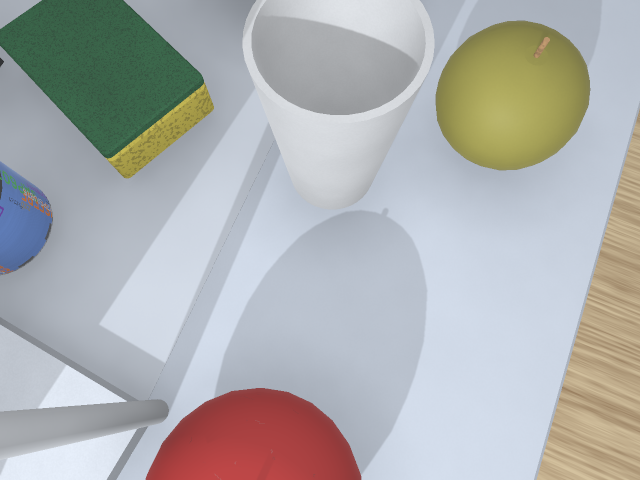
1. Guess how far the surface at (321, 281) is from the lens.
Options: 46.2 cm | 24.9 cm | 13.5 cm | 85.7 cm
24.9 cm
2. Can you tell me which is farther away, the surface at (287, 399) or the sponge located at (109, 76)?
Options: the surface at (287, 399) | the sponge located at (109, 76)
the sponge located at (109, 76)
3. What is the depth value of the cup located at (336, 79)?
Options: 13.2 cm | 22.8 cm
22.8 cm
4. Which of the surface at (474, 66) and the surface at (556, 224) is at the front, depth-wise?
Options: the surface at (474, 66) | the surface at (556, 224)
the surface at (474, 66)
